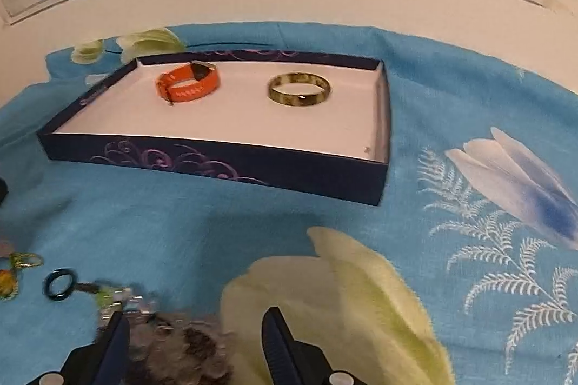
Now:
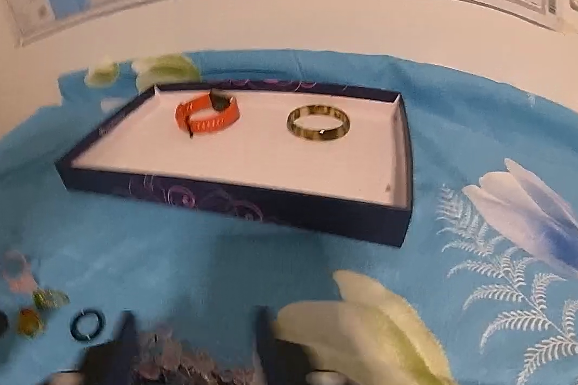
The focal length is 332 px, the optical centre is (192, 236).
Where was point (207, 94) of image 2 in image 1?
[189, 64]
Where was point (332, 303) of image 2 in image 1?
[306, 258]
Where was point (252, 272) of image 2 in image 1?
[224, 228]
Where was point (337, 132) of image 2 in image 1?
[316, 97]
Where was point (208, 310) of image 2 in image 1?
[178, 266]
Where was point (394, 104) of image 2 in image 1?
[376, 71]
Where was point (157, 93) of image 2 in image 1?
[140, 65]
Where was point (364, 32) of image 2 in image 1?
[348, 3]
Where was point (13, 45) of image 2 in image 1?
[1, 25]
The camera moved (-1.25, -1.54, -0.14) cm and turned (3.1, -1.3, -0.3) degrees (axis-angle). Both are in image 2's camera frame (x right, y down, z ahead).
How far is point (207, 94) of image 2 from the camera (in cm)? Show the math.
In image 1: (189, 64)
Lens distortion: too large to triangulate
Depth ≈ 35.2 cm
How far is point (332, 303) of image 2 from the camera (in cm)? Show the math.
In image 1: (306, 258)
Lens distortion: too large to triangulate
Depth ≈ 16.7 cm
